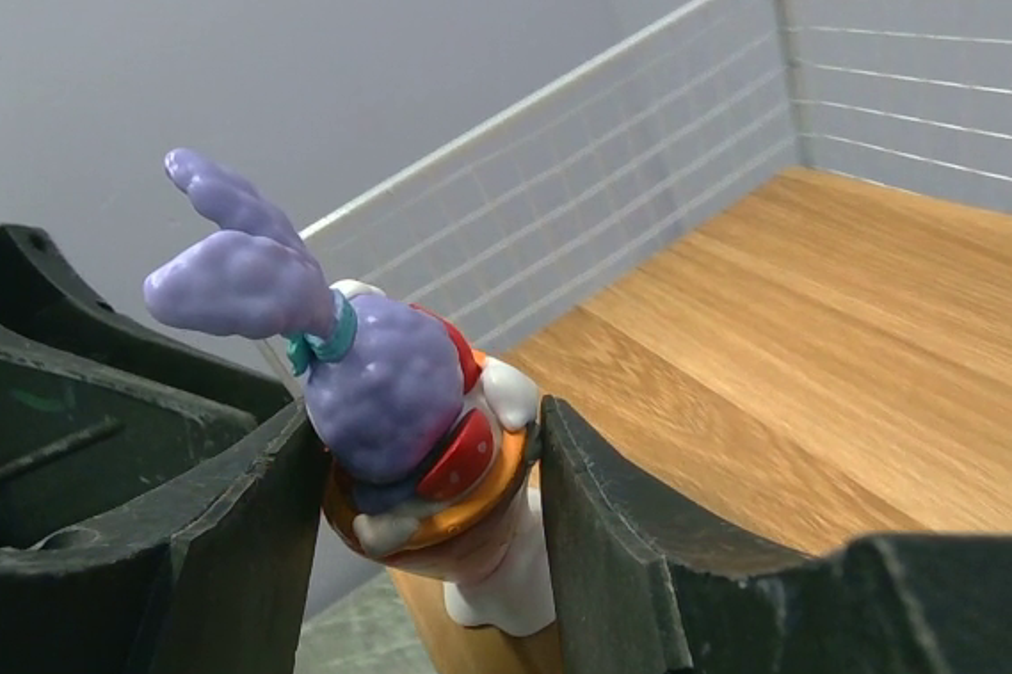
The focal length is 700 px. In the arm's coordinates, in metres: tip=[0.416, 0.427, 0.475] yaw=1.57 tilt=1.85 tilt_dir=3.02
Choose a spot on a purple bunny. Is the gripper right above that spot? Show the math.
Purple bunny: pixel (377, 358)
Where the gripper would land: (431, 413)
Gap right in the image ≈ 0.005 m, ignoring height (the point only appears left of the landing spot because of the viewpoint)
Gap up in the image ≈ -0.021 m, ignoring height (the point only appears above the landing spot because of the viewpoint)
Image right, in the arm's axes = (cos(yaw), sin(yaw)) = (cos(1.57), sin(1.57)) = (0.001, 1.000)
Image up, in the arm's axes = (-sin(yaw), cos(yaw)) = (-1.000, 0.001)
Move = gap right * image right + gap up * image up = 0.005 * (0.001, 1.000) + (-0.021) * (-1.000, 0.001) = (0.021, 0.005) m
New position = tip + move = (0.416, 0.427) + (0.021, 0.005) = (0.437, 0.432) m
Length of the move = sqrt(0.021^2 + 0.005^2) = 0.022 m
Lined up (within 0.02 m)? 0.022 >= 0.02, so no
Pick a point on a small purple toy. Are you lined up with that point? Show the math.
Small purple toy: pixel (425, 420)
Where the gripper would land: (431, 413)
Gap right in the image ≈ 0.008 m
Gap up in the image ≈ -0.024 m
Image right, in the arm's axes = (cos(yaw), sin(yaw)) = (cos(1.57), sin(1.57)) = (0.001, 1.000)
Image up, in the arm's axes = (-sin(yaw), cos(yaw)) = (-1.000, 0.001)
Move = gap right * image right + gap up * image up = 0.008 * (0.001, 1.000) + (-0.024) * (-1.000, 0.001) = (0.024, 0.008) m
New position = tip + move = (0.416, 0.427) + (0.024, 0.008) = (0.440, 0.435) m
Length of the move = sqrt(0.024^2 + 0.008^2) = 0.025 m
Lined up (within 0.02 m)? 0.025 >= 0.02, so no
